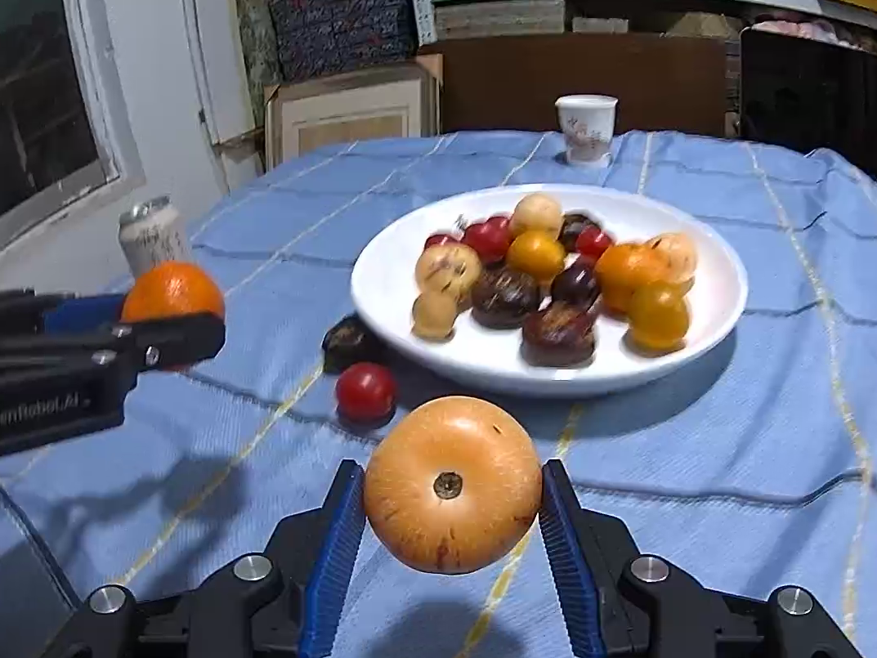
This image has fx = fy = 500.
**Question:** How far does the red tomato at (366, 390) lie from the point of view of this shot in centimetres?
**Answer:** The camera is 25.1 centimetres from the red tomato at (366, 390).

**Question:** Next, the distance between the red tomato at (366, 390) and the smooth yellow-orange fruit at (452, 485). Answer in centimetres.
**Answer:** Looks like 14.8 centimetres.

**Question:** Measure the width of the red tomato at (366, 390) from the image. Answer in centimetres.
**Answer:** Something like 3.1 centimetres.

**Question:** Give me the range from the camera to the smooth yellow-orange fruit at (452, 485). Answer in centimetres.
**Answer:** Roughly 11.0 centimetres.

